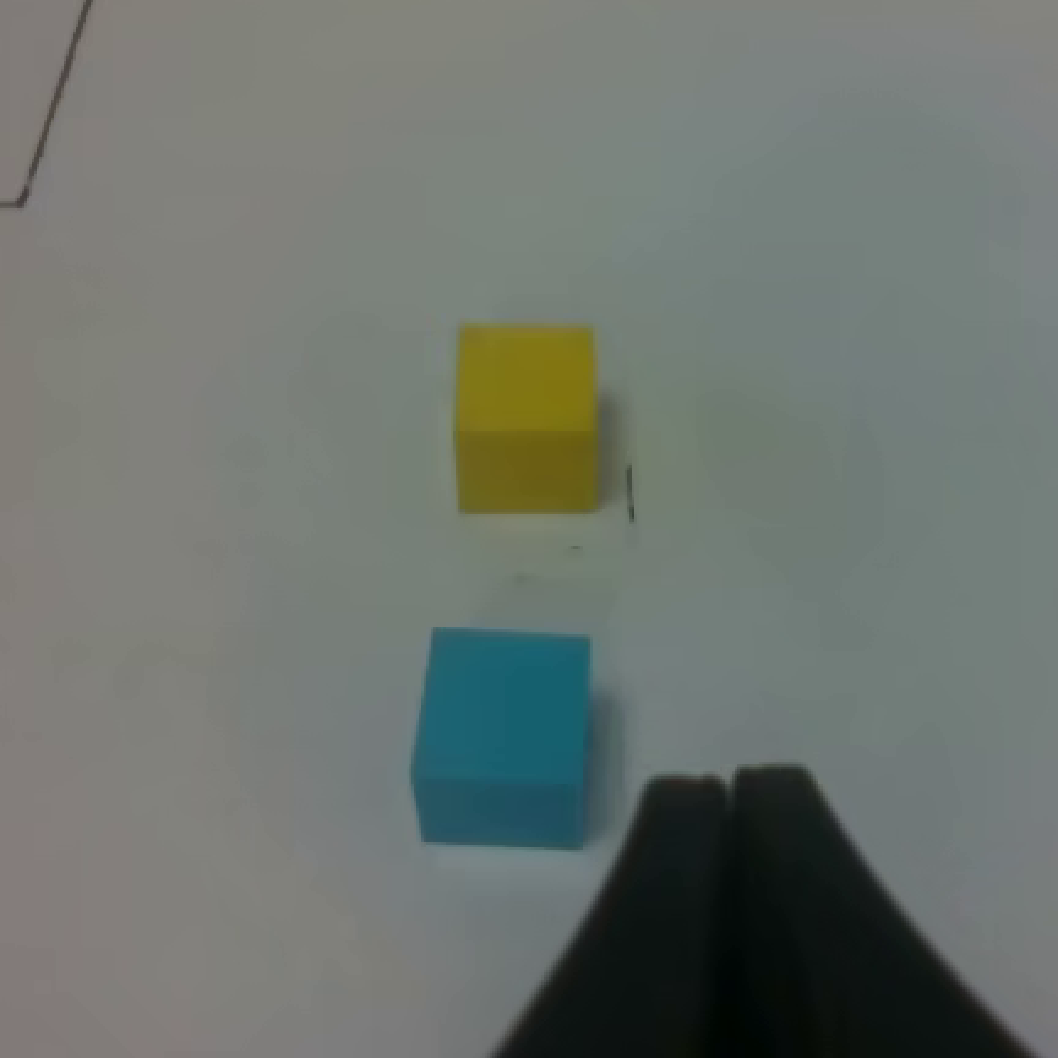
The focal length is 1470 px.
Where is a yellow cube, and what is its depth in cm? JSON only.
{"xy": [522, 378], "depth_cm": 41.8}
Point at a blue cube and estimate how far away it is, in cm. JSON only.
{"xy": [505, 701], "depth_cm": 35.7}
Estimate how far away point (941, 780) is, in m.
0.390
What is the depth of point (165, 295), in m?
0.485
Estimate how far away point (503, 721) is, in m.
0.353
